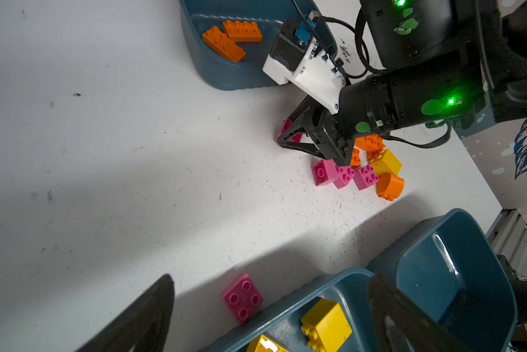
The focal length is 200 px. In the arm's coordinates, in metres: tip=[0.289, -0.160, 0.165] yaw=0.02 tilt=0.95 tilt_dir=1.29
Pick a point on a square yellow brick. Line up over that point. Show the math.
Square yellow brick: at (327, 330)
Where the gripper would land: (215, 274)
Error right in the image ~ 0.116 m
Error up in the image ~ -0.051 m
Image right, in the arm's axes = (cos(yaw), sin(yaw)) = (cos(0.02), sin(0.02)) = (1.000, 0.020)
Image up, in the arm's axes = (-sin(yaw), cos(yaw)) = (-0.020, 1.000)
Move = error right * image right + error up * image up = 0.116 * (1.000, 0.020) + (-0.051) * (-0.020, 1.000) = (0.117, -0.049) m
Goal = tip + move = (0.289, -0.160) + (0.117, -0.049) = (0.406, -0.209) m
Length of the move = sqrt(0.117**2 + (-0.049)**2) = 0.127 m
Lined up before moving (within 0.02 m)? 0.127 >= 0.02, so no
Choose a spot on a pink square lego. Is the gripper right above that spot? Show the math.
Pink square lego: at (240, 296)
Where the gripper would land: (215, 274)
Error right in the image ~ 0.024 m
Error up in the image ~ -0.018 m
Image right, in the arm's axes = (cos(yaw), sin(yaw)) = (cos(0.02), sin(0.02)) = (1.000, 0.020)
Image up, in the arm's axes = (-sin(yaw), cos(yaw)) = (-0.020, 1.000)
Move = error right * image right + error up * image up = 0.024 * (1.000, 0.020) + (-0.018) * (-0.020, 1.000) = (0.024, -0.018) m
Goal = tip + move = (0.289, -0.160) + (0.024, -0.018) = (0.313, -0.178) m
Length of the move = sqrt(0.024**2 + (-0.018)**2) = 0.030 m
Lined up (within 0.02 m)? 0.030 >= 0.02, so no
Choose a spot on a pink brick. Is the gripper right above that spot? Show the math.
Pink brick: at (325, 173)
Where the gripper would land: (215, 274)
Error right in the image ~ 0.142 m
Error up in the image ~ 0.123 m
Image right, in the arm's axes = (cos(yaw), sin(yaw)) = (cos(0.02), sin(0.02)) = (1.000, 0.020)
Image up, in the arm's axes = (-sin(yaw), cos(yaw)) = (-0.020, 1.000)
Move = error right * image right + error up * image up = 0.142 * (1.000, 0.020) + 0.123 * (-0.020, 1.000) = (0.140, 0.126) m
Goal = tip + move = (0.289, -0.160) + (0.140, 0.126) = (0.429, -0.034) m
Length of the move = sqrt(0.140**2 + 0.126**2) = 0.188 m
Lined up (within 0.02 m)? 0.188 >= 0.02, so no
